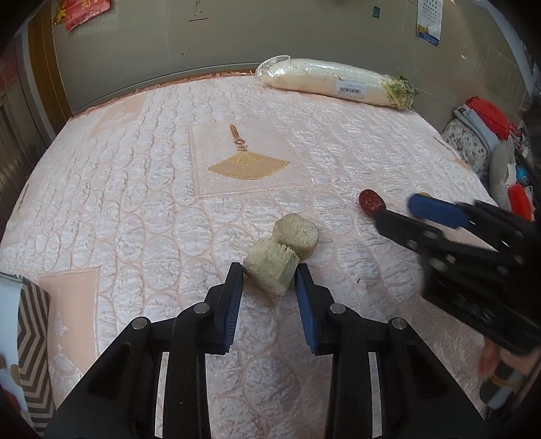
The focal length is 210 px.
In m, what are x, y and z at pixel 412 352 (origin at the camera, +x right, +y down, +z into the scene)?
(0.052, 0.047, 0.050)

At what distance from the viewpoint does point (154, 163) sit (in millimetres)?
195

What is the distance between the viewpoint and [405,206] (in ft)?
0.590

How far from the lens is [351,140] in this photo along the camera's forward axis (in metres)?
0.239

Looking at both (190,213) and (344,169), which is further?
(344,169)

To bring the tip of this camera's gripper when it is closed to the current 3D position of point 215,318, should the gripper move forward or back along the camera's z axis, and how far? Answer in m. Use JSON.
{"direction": "back", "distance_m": 0.055}

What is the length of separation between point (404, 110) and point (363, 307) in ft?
1.441

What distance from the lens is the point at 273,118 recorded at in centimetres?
25.9

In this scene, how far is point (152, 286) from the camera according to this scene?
123mm

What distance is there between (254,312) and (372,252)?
100mm

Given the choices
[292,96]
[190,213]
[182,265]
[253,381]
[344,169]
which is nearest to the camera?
[253,381]

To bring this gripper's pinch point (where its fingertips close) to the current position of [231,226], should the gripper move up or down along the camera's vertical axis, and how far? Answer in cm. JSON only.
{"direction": "up", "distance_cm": 3.0}

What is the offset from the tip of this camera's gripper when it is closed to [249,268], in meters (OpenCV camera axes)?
(-0.010, -0.009, -0.018)

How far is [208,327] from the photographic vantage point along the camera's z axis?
71 millimetres

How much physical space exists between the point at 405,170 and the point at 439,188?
5.6 cm

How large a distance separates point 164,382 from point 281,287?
95 mm

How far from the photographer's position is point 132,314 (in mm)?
108

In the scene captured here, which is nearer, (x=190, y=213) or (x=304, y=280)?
(x=304, y=280)

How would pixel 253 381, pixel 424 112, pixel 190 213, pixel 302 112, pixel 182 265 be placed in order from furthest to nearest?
pixel 424 112, pixel 302 112, pixel 190 213, pixel 182 265, pixel 253 381

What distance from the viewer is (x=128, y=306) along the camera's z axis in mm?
111

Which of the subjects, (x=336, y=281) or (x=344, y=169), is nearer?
(x=336, y=281)

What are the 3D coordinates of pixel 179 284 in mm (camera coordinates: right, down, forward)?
(-59, 42, 126)

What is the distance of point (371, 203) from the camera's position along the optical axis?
160 millimetres

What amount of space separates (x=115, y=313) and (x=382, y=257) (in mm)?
204

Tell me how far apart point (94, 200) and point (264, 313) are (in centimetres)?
20.0

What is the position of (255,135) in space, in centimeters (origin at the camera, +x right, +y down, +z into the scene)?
(-1.4, -10.0, 22.9)

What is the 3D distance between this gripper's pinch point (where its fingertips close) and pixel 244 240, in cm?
3.3
